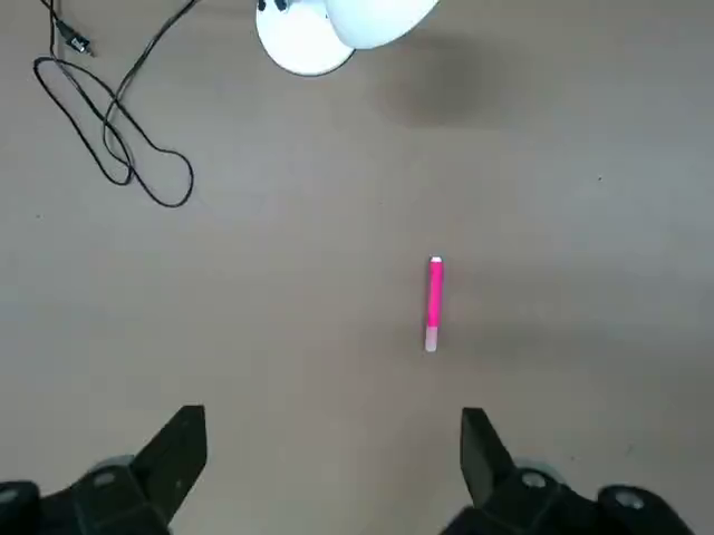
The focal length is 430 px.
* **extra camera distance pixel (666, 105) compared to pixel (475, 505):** 46.0 cm
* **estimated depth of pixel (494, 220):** 59.5 cm
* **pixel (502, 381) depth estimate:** 62.1 cm
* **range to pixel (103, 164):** 60.3 cm
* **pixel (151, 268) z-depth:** 61.9 cm
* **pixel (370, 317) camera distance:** 61.7 cm
